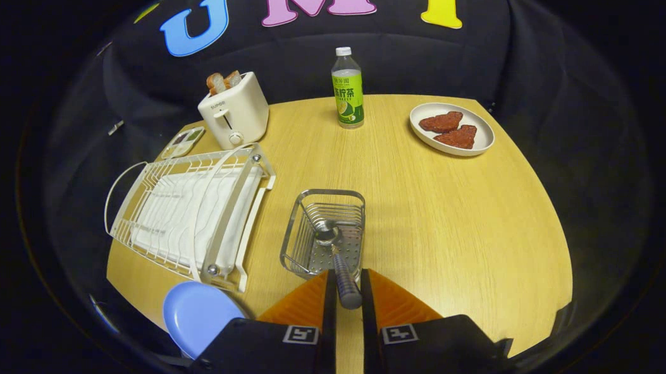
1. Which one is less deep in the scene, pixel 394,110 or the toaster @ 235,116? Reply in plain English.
Of pixel 394,110 and the toaster @ 235,116, the camera is closer to the toaster @ 235,116.
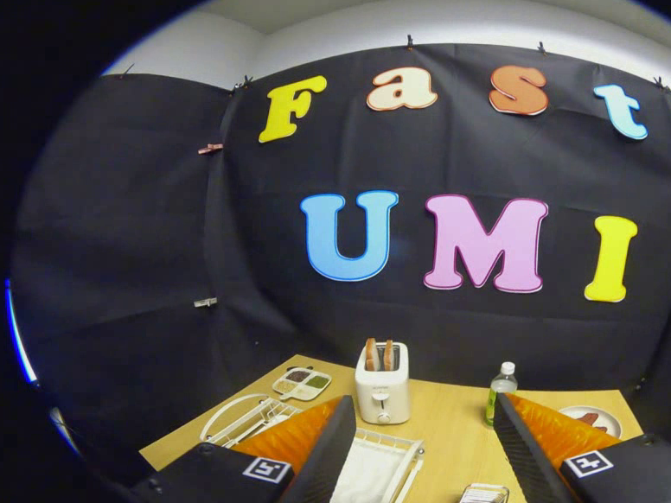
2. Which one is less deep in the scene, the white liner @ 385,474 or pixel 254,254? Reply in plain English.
Of the white liner @ 385,474 and pixel 254,254, the camera is closer to the white liner @ 385,474.
